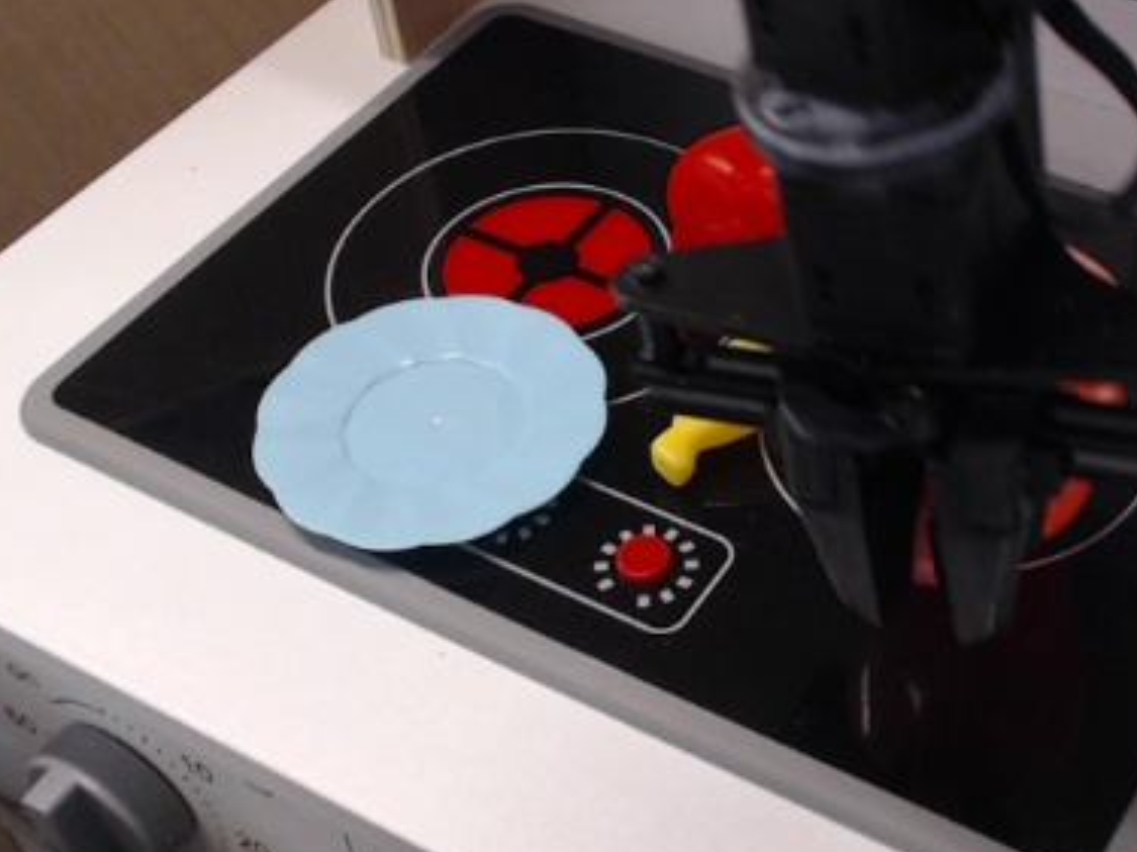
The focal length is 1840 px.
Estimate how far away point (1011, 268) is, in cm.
29.6
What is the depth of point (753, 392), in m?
0.31
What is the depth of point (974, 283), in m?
0.28
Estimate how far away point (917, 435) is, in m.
0.31
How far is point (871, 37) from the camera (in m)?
0.24
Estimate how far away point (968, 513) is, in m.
0.30
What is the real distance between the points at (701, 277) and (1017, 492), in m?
0.06
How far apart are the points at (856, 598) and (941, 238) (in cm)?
8.8
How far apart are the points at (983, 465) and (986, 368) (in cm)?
1.8
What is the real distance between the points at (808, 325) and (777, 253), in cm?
2.4
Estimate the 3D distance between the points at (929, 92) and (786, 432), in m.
0.07
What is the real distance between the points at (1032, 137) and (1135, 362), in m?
0.04
